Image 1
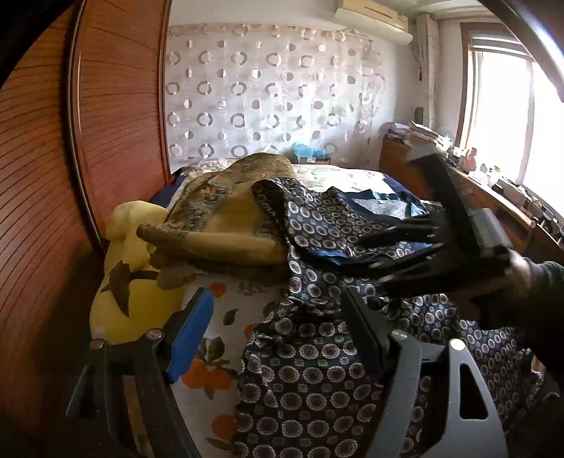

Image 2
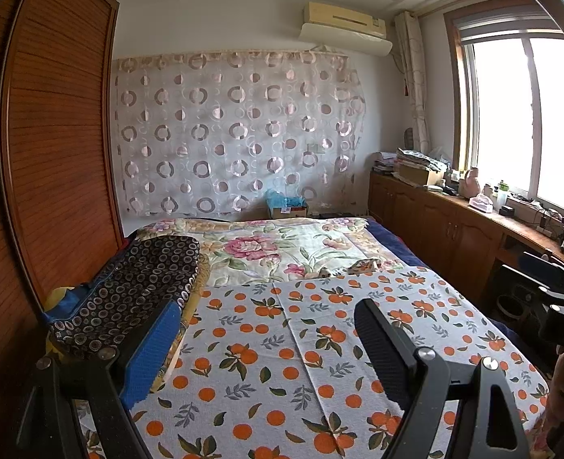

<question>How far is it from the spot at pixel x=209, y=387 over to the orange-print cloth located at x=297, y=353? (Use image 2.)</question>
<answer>They're about 11.8 cm apart.</answer>
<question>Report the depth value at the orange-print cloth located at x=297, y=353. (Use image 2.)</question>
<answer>Roughly 29.6 cm.</answer>
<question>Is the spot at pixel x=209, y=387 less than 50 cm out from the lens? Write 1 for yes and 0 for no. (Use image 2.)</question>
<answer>1</answer>
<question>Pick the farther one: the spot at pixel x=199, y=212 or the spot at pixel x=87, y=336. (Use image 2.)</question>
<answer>the spot at pixel x=199, y=212</answer>
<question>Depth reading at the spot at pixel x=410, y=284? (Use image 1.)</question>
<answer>The depth is 14.8 cm.</answer>
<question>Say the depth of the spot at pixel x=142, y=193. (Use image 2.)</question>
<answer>About 189.9 cm from the camera.</answer>
